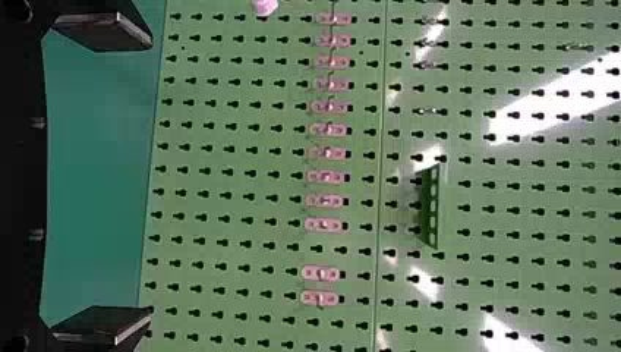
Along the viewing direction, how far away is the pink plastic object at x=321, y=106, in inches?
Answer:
approximately 26.6 inches
